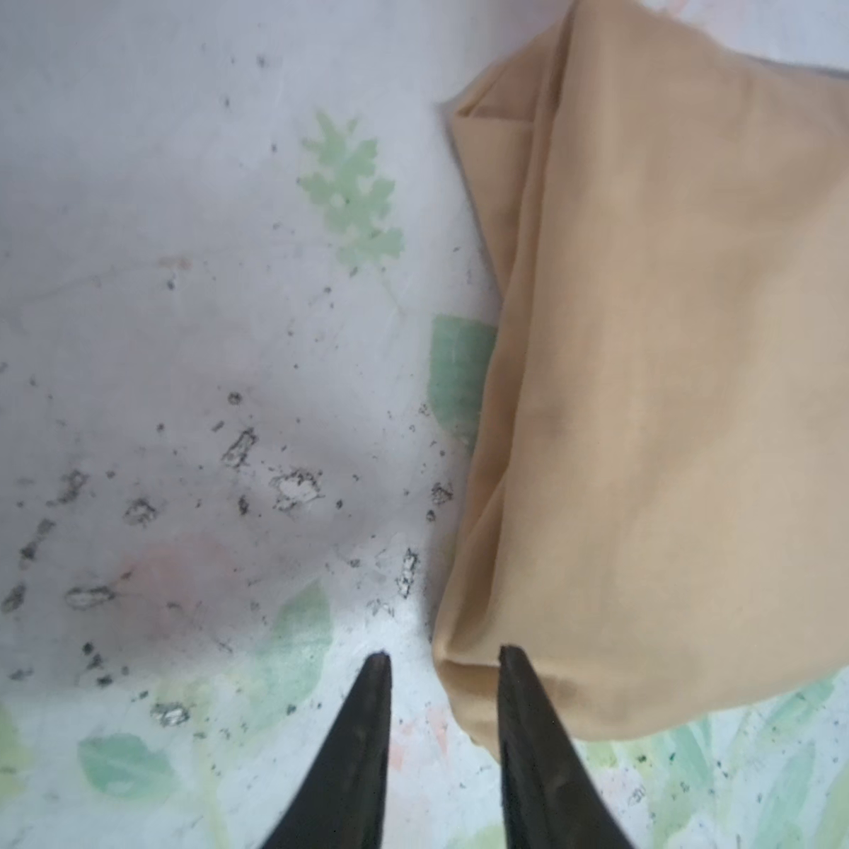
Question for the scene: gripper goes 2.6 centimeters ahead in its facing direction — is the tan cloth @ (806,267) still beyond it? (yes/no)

yes

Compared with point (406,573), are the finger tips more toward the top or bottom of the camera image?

Bottom.

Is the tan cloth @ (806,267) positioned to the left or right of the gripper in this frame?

Right.

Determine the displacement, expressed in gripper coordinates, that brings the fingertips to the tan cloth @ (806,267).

Right by 8.4 centimeters, up by 6.6 centimeters, forward by 4.9 centimeters.

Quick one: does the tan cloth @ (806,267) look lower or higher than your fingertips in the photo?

Higher.

